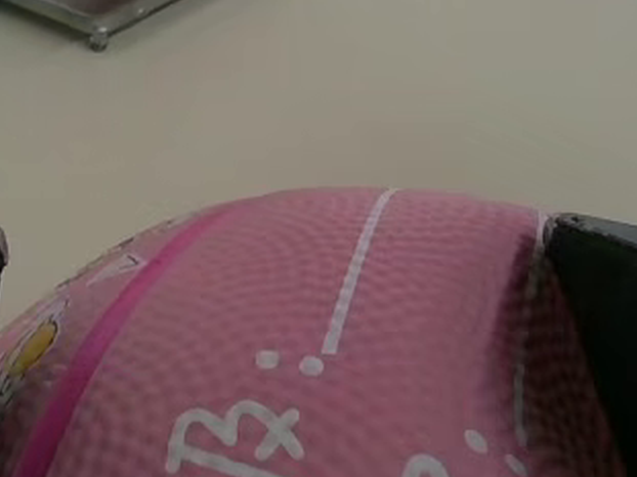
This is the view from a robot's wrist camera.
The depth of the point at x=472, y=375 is 0.09 meters.
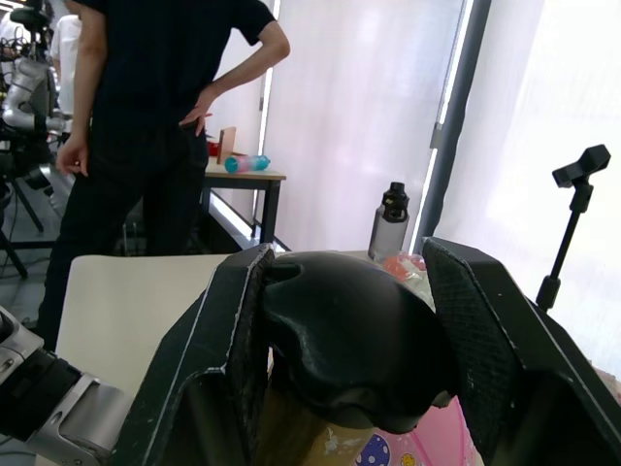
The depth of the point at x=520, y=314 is 0.06 meters.
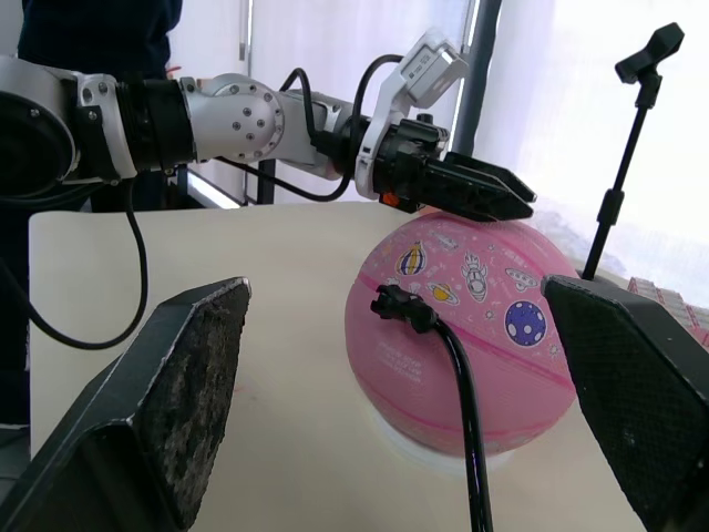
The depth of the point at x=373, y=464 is 0.30 meters.
